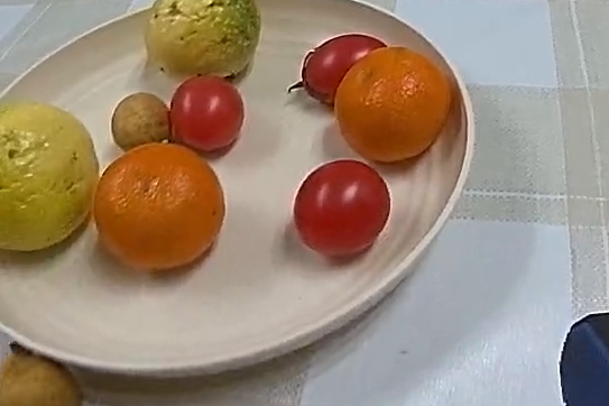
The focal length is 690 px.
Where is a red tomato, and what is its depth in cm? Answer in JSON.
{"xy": [343, 203], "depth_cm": 20.4}
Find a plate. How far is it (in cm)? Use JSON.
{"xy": [261, 294], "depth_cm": 21.5}
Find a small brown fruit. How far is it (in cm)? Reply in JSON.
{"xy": [37, 395], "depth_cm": 17.5}
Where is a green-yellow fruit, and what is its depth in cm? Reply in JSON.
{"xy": [25, 162], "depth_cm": 21.3}
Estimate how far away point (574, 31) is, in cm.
30.0
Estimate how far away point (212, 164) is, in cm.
26.5
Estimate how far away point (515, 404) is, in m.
0.174
